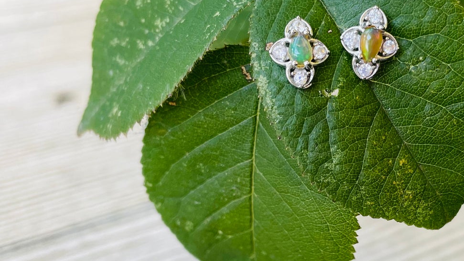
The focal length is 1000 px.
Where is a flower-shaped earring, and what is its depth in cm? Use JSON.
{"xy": [369, 43], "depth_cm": 13.8}
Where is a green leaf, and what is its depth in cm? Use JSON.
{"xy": [391, 110], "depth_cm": 14.1}
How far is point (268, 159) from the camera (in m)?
0.165
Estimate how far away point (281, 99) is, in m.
0.142
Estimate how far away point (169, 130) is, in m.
0.165
